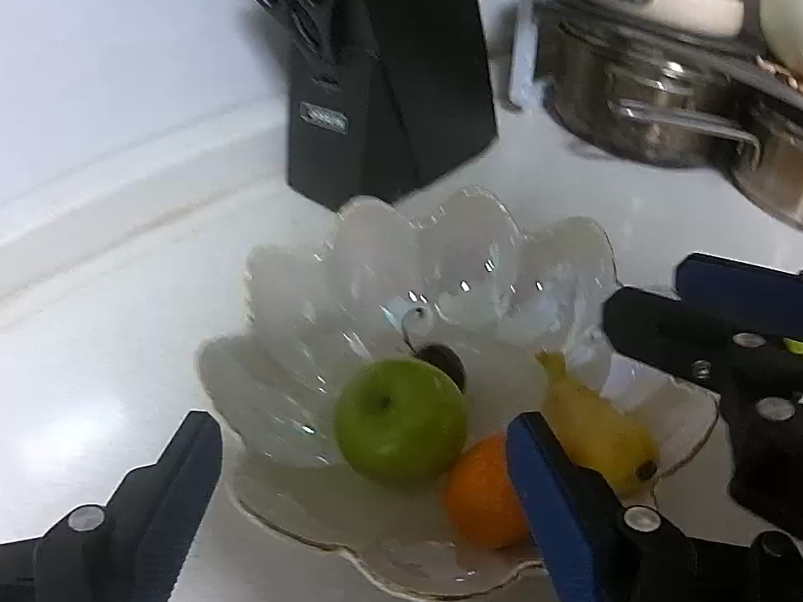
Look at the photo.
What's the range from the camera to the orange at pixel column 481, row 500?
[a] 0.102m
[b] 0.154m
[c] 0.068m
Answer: b
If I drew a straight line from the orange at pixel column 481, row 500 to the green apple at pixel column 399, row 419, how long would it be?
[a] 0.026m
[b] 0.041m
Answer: b
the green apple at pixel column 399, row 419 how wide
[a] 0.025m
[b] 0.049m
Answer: b
